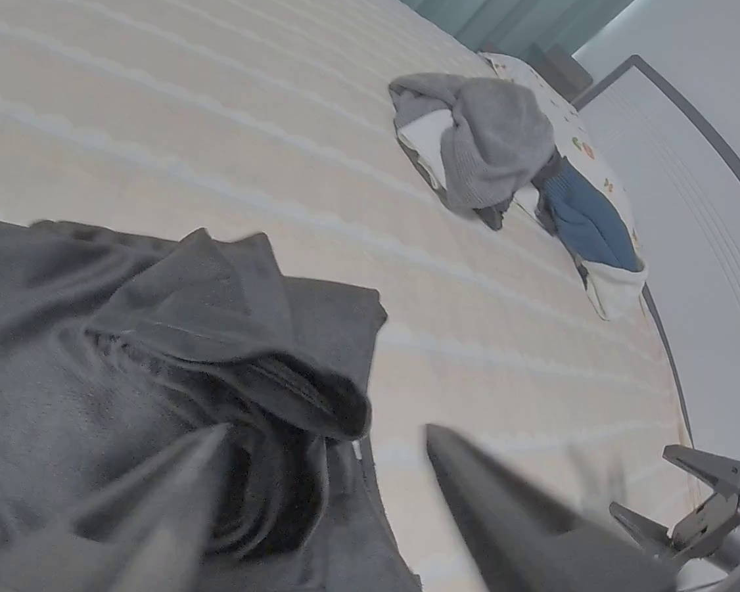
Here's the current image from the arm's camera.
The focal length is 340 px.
Farther one, the spot at pixel (335, 56) or the spot at pixel (492, 324)?
=> The farther one is the spot at pixel (335, 56).
Report the depth value at the spot at pixel (466, 79).
=> Around 41.1 cm.
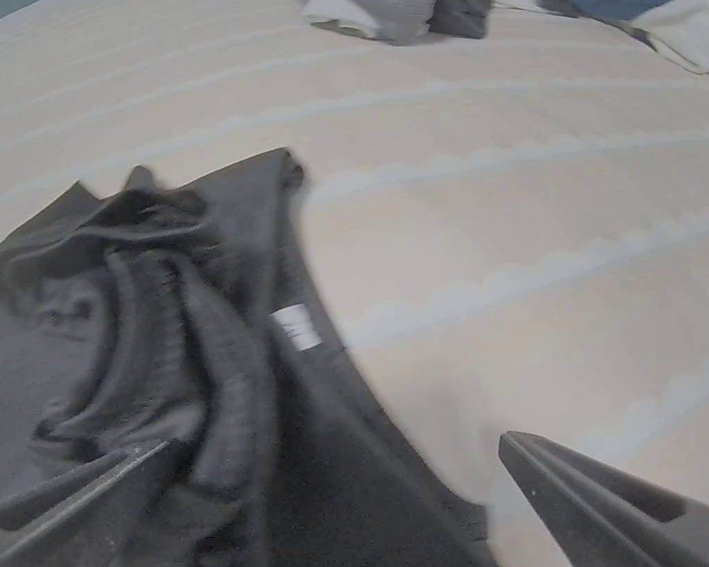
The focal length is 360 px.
Farther one, the spot at pixel (58, 306) or the spot at pixel (604, 161)?
=> The farther one is the spot at pixel (604, 161).
Report the depth value at the spot at pixel (167, 130).
=> Around 20.8 cm.
